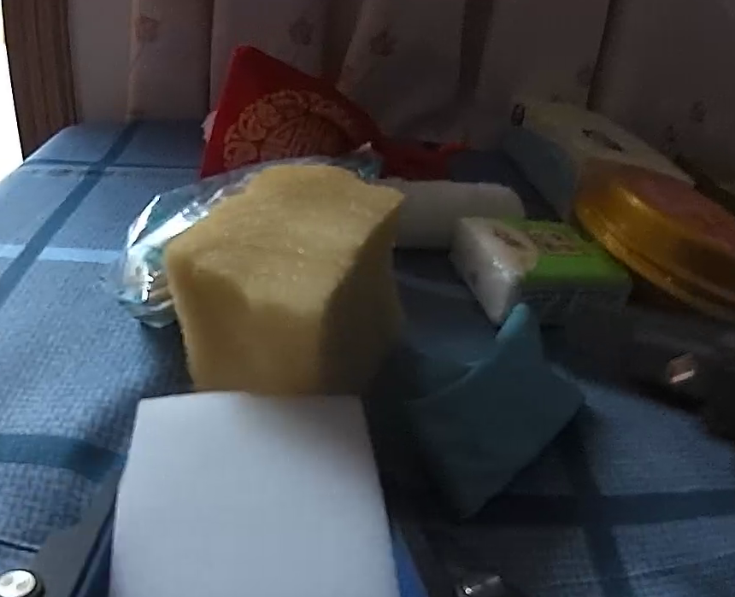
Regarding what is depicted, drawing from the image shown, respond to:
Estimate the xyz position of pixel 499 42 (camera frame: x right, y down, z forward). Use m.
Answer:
(0.106, -0.189, 0.351)

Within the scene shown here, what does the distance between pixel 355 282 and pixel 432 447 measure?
0.04 metres

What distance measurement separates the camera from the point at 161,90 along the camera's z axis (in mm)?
339

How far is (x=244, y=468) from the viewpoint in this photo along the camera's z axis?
9.6cm

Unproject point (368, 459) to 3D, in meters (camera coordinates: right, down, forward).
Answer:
(0.001, 0.032, 0.104)

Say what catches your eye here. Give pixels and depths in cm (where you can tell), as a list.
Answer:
- yellow sponge (291, 283): 10.7 cm
- white sponge block (248, 505): 8.9 cm
- clear plastic bag (154, 246)
- red pouch (291, 129): 22.7 cm
- teal cloth (487, 419): 13.2 cm

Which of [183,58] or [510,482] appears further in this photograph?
[183,58]

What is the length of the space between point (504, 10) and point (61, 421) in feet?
1.23

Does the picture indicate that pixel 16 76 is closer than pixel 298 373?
No

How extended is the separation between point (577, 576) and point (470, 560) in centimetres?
3.1

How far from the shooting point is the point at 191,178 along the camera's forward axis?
277 mm

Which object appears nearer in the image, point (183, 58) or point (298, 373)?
point (298, 373)

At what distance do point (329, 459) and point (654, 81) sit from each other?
43.1cm

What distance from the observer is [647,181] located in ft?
0.79

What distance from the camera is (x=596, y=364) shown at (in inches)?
7.61

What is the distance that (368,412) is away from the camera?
0.501 feet

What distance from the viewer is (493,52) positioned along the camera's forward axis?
1.173 ft

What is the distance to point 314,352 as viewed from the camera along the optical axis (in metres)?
0.11
